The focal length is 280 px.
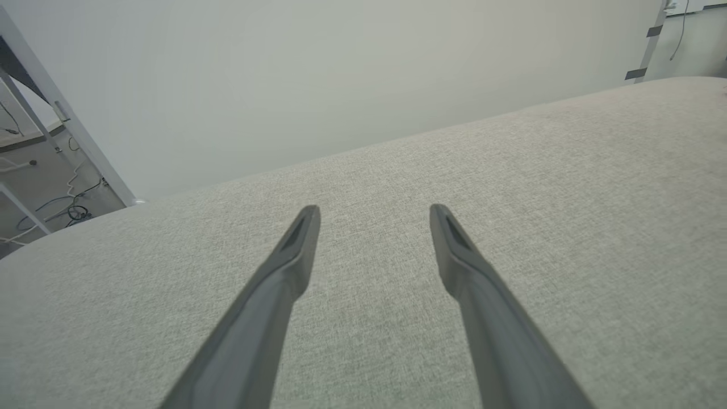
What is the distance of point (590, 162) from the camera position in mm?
230

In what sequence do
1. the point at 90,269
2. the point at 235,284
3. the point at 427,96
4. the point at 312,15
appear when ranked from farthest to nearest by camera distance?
the point at 427,96, the point at 312,15, the point at 90,269, the point at 235,284

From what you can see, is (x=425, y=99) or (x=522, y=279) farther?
(x=425, y=99)

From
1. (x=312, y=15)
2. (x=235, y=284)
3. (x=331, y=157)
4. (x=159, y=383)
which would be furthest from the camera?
(x=312, y=15)

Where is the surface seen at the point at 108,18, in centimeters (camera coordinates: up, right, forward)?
(26.1, -37.9, 39.0)

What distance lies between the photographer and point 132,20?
398 millimetres

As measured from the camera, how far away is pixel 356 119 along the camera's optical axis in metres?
0.558

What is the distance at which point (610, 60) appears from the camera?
604 millimetres

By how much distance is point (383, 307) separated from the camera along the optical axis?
15.2 centimetres

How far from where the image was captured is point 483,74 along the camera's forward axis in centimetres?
56.0

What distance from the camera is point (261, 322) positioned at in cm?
6.5

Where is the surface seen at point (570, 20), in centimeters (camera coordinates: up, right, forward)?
(34.6, 41.5, 53.6)

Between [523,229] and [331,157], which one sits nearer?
[523,229]

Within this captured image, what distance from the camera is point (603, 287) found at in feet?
0.465

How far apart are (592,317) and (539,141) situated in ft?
0.646

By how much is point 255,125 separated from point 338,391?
497 mm

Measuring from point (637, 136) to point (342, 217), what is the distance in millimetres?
293

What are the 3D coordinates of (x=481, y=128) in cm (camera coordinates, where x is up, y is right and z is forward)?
(8.1, 14.6, 34.0)

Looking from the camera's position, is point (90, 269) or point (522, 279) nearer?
point (522, 279)

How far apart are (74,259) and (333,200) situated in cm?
24.1

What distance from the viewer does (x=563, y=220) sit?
0.183 metres

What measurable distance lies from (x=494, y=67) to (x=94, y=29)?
2.271 feet

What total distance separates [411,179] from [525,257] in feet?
0.376
